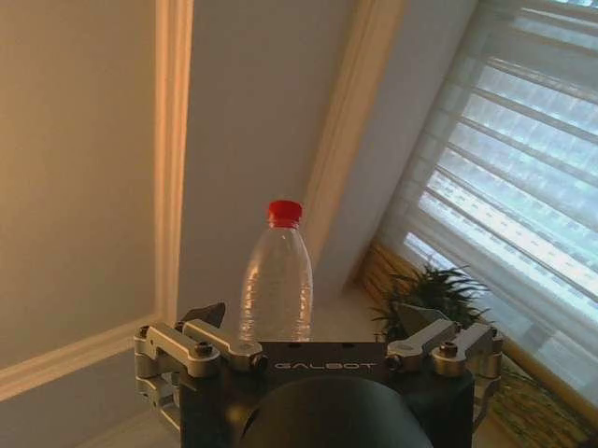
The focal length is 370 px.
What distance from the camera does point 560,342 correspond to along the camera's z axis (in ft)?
7.66

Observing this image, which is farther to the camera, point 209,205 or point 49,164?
point 209,205

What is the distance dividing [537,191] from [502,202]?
219 mm

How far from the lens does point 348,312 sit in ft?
10.40

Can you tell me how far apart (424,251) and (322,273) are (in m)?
0.88

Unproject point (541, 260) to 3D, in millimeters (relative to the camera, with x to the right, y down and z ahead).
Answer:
(1566, 222, 2306)

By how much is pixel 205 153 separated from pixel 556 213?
2073 millimetres

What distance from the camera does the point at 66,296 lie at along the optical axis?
1859 millimetres

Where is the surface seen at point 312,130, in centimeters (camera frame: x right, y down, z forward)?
(10.3, -56.9, 216.4)

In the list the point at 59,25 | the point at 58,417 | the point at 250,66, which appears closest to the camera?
the point at 59,25

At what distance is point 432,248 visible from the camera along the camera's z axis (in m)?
2.92

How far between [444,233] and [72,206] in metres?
2.45

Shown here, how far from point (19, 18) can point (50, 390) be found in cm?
185.3

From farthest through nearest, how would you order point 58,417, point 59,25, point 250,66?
1. point 58,417
2. point 250,66
3. point 59,25

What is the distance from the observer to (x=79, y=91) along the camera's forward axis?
1.36m

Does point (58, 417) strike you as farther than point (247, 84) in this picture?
Yes

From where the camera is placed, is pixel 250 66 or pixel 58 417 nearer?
pixel 250 66

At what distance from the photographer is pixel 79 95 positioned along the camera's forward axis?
1374 millimetres

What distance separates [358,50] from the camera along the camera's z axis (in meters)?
1.94

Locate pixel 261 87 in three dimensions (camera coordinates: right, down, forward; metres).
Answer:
(-0.164, -0.669, 1.753)

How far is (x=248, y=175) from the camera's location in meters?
2.05

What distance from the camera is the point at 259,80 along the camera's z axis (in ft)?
5.67

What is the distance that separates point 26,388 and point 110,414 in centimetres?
64.1
